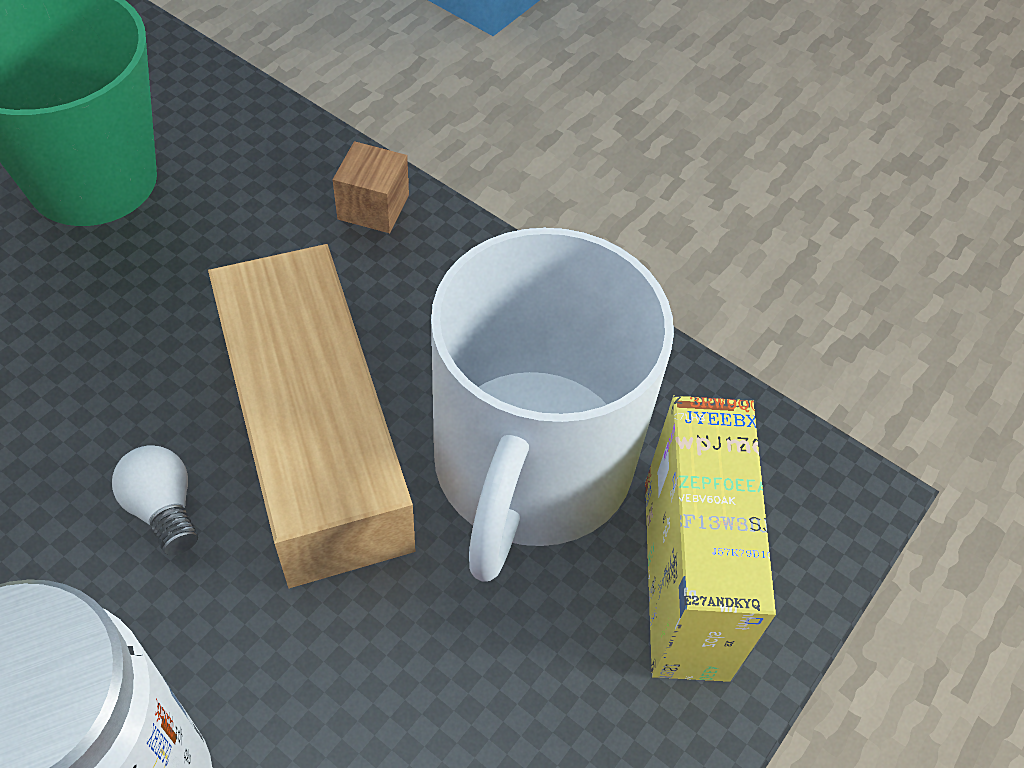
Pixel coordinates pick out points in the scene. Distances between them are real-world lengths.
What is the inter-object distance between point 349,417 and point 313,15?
5.050 ft

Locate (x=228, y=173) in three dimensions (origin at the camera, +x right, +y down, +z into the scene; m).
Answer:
(-0.139, -0.103, 0.520)

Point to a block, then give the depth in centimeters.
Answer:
(312, 416), 39.6 centimeters

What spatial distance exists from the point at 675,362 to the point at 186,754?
257 millimetres

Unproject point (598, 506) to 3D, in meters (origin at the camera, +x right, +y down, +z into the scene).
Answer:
(0.033, 0.047, 0.403)

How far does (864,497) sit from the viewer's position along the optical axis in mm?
437

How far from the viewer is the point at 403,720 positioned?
37.7 centimetres

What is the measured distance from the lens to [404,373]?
0.459 metres

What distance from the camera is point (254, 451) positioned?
387mm

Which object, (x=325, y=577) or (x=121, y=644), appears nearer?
(x=121, y=644)

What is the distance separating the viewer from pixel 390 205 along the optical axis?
1.614ft

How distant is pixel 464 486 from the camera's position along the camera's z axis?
1.314 ft

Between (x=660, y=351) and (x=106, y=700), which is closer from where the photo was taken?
(x=106, y=700)

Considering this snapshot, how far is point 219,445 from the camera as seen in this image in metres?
0.435

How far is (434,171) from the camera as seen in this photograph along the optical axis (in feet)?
5.209

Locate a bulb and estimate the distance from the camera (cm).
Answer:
(156,495), 39.5 cm

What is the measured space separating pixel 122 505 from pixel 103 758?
5.85 inches

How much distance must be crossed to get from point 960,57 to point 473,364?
5.452ft

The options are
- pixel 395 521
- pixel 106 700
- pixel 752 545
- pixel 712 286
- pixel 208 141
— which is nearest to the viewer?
pixel 106 700
